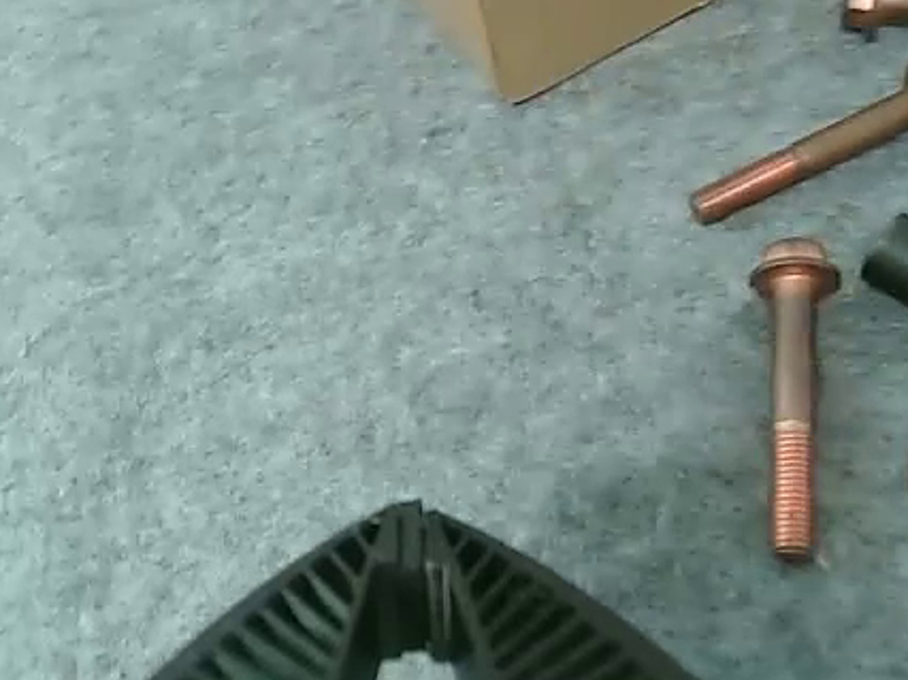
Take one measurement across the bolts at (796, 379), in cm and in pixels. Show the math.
Physical size ≈ 7.5 cm
Endpoints: (796, 239), (796, 561)
Size in pixels = 561 − 239 = 322 px
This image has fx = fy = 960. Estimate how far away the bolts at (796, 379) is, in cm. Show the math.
Depth = focal length × physical size ÷ size in pixels = 960 × 7.5 ÷ 322 = 22.4 cm
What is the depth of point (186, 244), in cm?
28.1
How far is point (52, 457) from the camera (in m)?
0.255
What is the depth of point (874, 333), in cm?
23.0
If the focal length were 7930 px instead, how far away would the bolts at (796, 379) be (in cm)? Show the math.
Depth = focal length × physical size ÷ size in pixels = 7930 × 7.5 ÷ 322 = 184.7 cm
